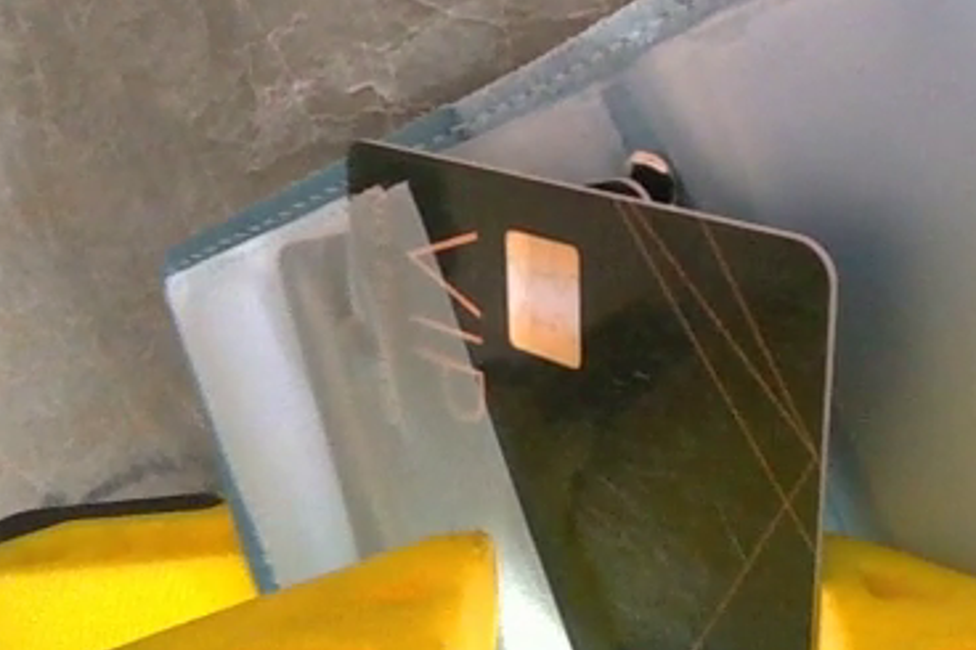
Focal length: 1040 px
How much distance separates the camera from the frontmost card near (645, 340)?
Looks like 8.1 centimeters.
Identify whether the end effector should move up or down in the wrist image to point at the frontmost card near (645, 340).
Up.
